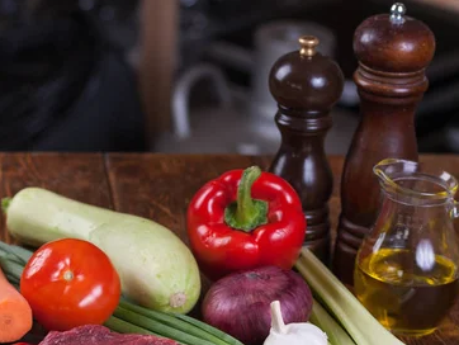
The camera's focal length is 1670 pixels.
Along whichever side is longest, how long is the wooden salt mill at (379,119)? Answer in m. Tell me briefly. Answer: About 0.23 meters.
